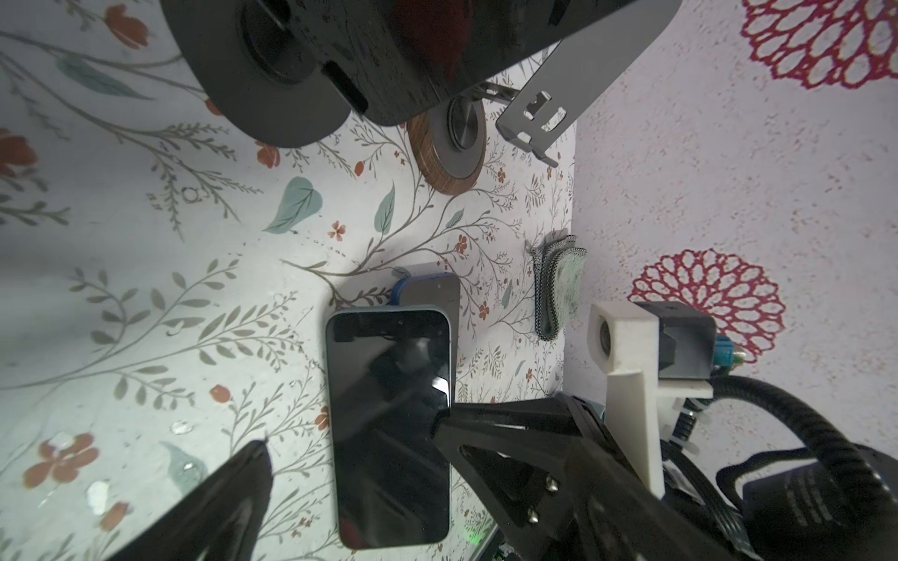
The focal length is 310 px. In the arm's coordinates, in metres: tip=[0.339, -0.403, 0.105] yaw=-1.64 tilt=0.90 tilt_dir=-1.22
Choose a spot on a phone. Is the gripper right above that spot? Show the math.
Phone: at (388, 349)
Spot straight below the gripper: (287, 369)
Gap right in the picture ≈ 0.050 m
Gap up in the picture ≈ -0.001 m
Picture right, in the arm's axes = (cos(yaw), sin(yaw)) = (cos(-1.64), sin(-1.64)) = (-0.069, -0.998)
Picture up, in the arm's axes = (-sin(yaw), cos(yaw)) = (0.998, -0.069)
Move = gap right × picture right + gap up × picture up = 0.050 × (-0.069, -0.998) + (-0.001) × (0.998, -0.069) = (-0.004, -0.050) m
Target = tip + move = (0.339, -0.403) + (-0.004, -0.050) = (0.335, -0.453) m
Distance to move = √((-0.004)² + (-0.050)²) = 0.050 m
Lined up (within 0.02 m)? 0.050 ≥ 0.02, so no
